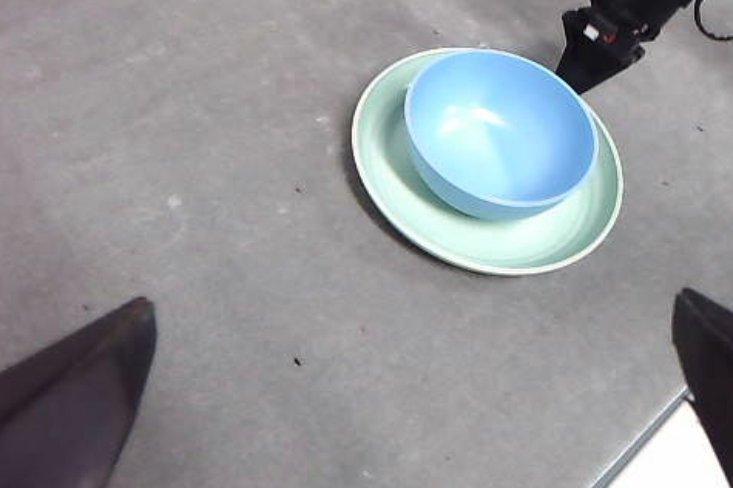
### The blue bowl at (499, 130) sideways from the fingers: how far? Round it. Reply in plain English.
To line the gripper up with the blue bowl at (499, 130), it needs to move 6 centimeters right.

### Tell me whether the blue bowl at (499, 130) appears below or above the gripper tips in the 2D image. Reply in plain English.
The blue bowl at (499, 130) appears above the gripper tips in the 2D image.

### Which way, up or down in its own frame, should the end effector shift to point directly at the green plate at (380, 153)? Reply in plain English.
For pointing at the green plate at (380, 153), the required vertical shift in the tool frame is down.

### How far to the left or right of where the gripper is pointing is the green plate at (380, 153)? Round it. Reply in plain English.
Compared with the fingertips, the green plate at (380, 153) sits off to the side by 3 centimeters left.

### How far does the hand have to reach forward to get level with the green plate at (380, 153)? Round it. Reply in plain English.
The green plate at (380, 153) lies ahead of the gripper tips, along the gripper axis, by 36 centimeters.

